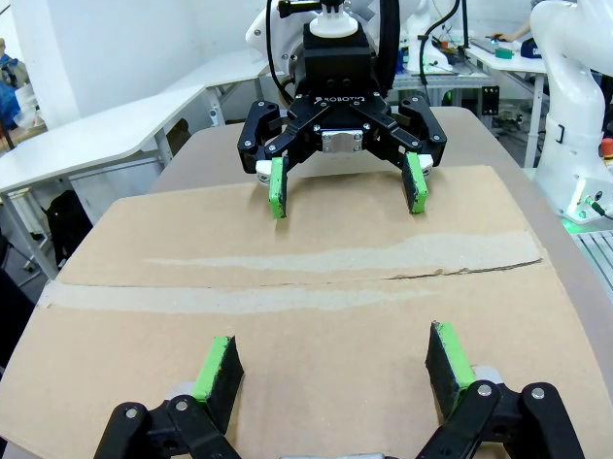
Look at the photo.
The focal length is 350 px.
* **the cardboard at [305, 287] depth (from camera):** 191 millimeters
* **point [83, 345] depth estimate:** 166 millimeters
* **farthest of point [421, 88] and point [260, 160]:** Point [421, 88]
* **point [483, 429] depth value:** 74 millimeters
